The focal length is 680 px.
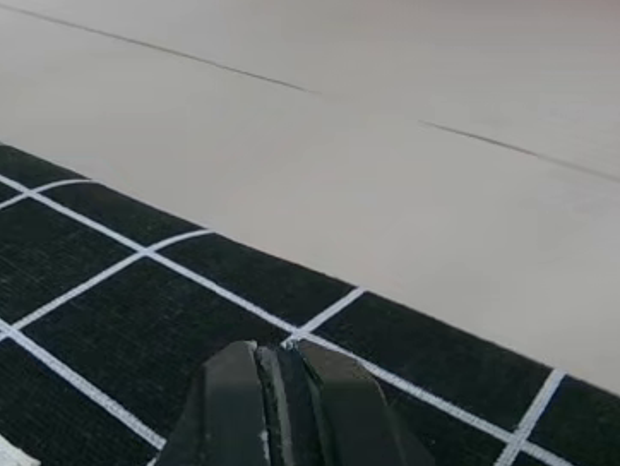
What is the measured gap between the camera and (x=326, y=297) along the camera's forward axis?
6.18 inches

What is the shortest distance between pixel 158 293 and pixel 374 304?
49mm

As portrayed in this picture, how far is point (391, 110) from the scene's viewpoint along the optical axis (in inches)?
10.73

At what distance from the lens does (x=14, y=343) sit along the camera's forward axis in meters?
0.134

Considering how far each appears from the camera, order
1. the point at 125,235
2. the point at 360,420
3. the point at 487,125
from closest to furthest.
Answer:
1. the point at 360,420
2. the point at 125,235
3. the point at 487,125

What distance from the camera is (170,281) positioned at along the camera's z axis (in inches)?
6.09

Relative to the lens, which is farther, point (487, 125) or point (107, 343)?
point (487, 125)

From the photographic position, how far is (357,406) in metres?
0.072

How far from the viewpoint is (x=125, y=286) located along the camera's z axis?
0.152m

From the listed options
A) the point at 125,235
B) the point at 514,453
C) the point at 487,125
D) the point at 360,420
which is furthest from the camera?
the point at 487,125

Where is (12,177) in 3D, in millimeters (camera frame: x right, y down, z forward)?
(-86, -17, 190)

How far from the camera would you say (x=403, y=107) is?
275 mm

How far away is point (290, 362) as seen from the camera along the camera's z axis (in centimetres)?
8.2

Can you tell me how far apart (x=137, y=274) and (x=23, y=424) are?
0.161 ft

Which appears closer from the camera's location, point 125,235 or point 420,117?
point 125,235

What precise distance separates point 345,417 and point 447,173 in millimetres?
171

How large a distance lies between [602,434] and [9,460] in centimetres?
10.4

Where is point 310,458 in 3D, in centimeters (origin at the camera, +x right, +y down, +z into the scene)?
(0.0, 2.2, 6.7)

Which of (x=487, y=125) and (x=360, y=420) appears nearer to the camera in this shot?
(x=360, y=420)

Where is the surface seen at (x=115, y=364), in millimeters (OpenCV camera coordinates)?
(-39, 26, 131)

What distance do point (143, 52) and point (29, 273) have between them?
18.7cm

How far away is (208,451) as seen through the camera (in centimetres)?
6.5

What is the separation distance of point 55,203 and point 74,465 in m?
0.090
